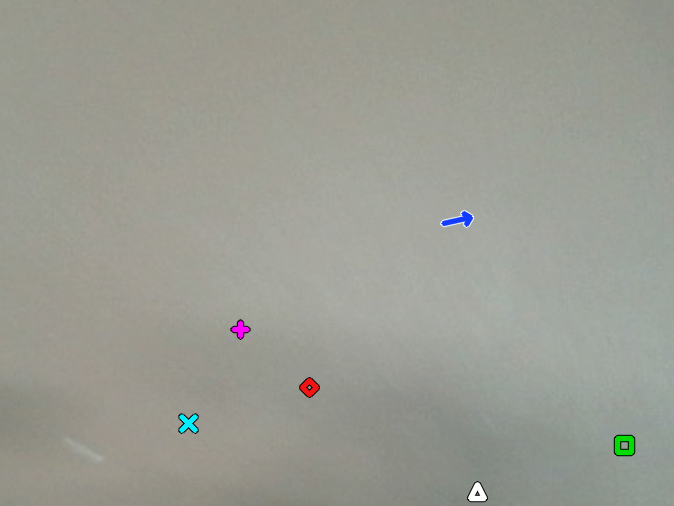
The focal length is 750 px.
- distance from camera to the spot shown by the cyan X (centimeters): 29.9
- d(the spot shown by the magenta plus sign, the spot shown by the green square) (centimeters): 20.0
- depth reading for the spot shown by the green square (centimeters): 37.2
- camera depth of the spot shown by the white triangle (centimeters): 34.6
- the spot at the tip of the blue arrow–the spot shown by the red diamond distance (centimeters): 10.2
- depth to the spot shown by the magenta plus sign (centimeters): 30.6
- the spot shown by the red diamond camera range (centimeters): 31.7
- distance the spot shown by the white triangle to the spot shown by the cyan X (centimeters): 14.0
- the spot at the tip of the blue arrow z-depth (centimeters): 34.0
